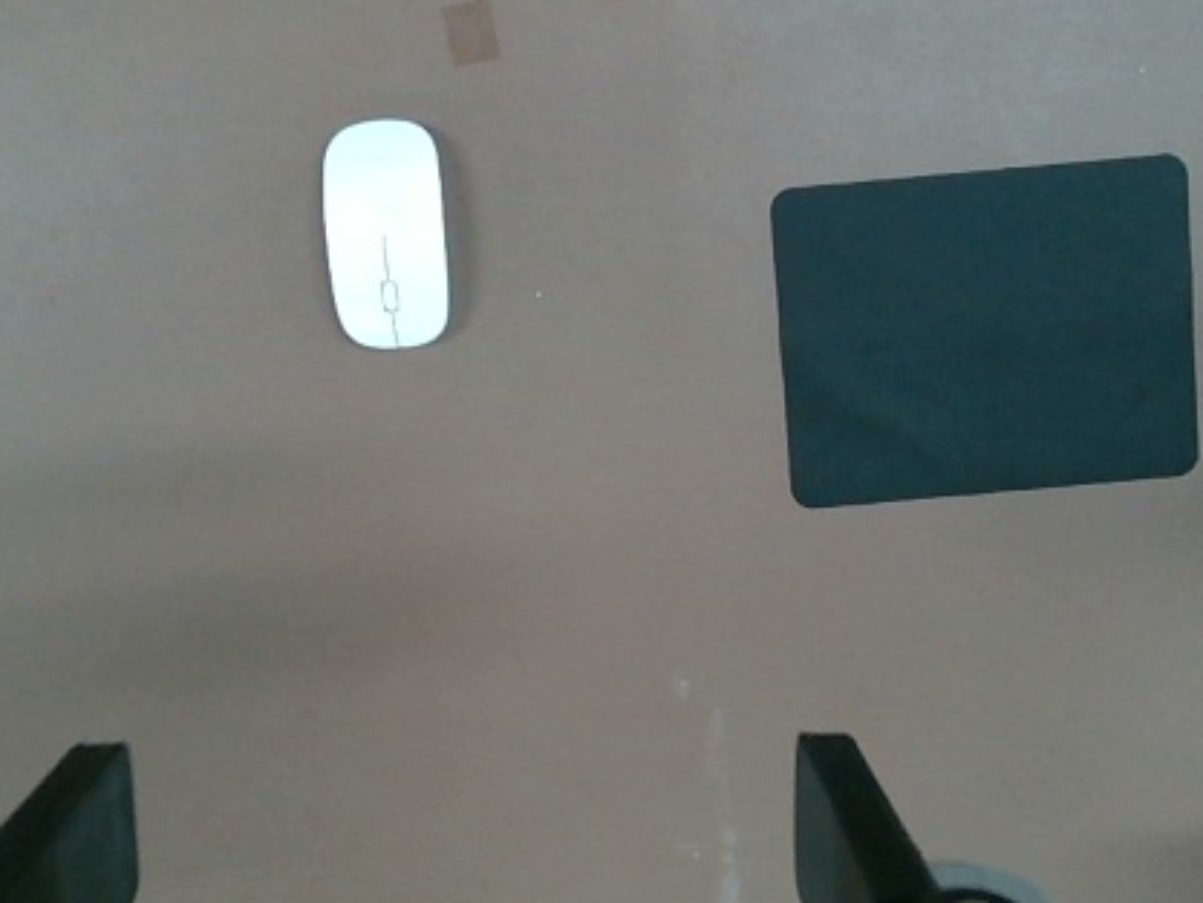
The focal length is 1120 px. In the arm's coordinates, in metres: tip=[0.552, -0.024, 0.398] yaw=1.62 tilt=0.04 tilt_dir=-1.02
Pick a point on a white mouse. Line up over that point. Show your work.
White mouse: at (388, 235)
Where the gripper would land: (546, 373)
Error right in the picture ≈ -0.076 m
Error up in the picture ≈ 0.072 m
Picture right, in the arm's axes = (cos(yaw), sin(yaw)) = (cos(1.62), sin(1.62)) = (-0.049, 0.999)
Picture up, in the arm's axes = (-sin(yaw), cos(yaw)) = (-0.999, -0.049)
Move = error right · picture right + error up · picture up = -0.076 · (-0.049, 0.999) + 0.072 · (-0.999, -0.049) = (-0.068, -0.079) m
New position = tip + move = (0.552, -0.024) + (-0.068, -0.079) = (0.484, -0.103) m
Length of the move = √((-0.068)² + (-0.079)²) = 0.104 m
Lined up before moving (within 0.02 m)? 0.104 ≥ 0.02, so no
